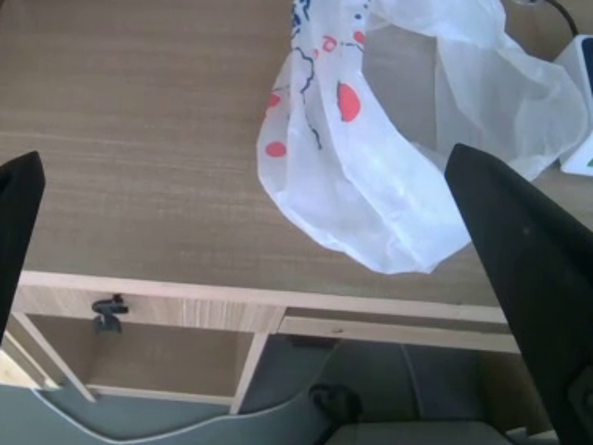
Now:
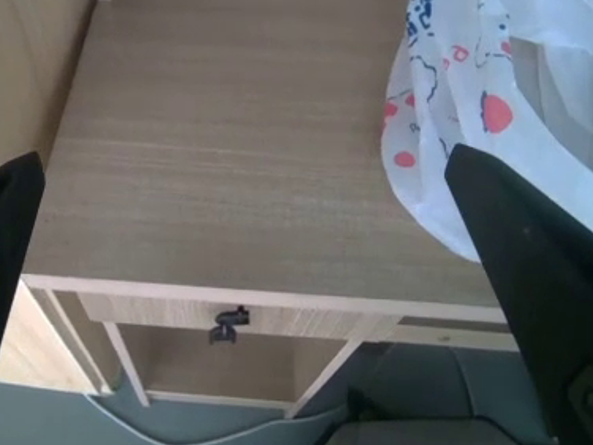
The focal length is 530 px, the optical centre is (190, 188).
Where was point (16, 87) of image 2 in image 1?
out of view
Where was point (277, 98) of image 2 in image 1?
[171, 90]
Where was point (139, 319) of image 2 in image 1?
[36, 308]
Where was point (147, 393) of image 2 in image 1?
[89, 387]
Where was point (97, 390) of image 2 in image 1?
[39, 384]
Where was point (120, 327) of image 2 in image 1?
[30, 317]
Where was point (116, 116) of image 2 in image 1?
[8, 107]
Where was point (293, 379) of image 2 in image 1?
[233, 373]
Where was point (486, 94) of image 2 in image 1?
[340, 83]
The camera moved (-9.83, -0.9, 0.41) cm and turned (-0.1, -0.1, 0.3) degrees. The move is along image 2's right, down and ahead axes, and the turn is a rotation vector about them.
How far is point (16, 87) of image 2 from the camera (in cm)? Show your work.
In image 1: out of view, so can't triangulate
Estimated depth ≈ 42.2 cm
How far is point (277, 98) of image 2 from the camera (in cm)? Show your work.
In image 1: (171, 90)
Lens distortion: small
With the camera's turn undone = (171, 90) rotated by (0.1, 0.1, -0.3) degrees = (171, 89)
Shift in x = 171 - 277 = -106 px
Pixels from centre = 171 - 190 = -19 px
Depth = (focal length × move right - pixels from centre × move ahead) / shift = (530 × (-9.83) - (-19) × 0.41) / (-106) = (-5209.9 - (-7.79)) / (-106) = -5202.11 / (-106) = 49.1 cm
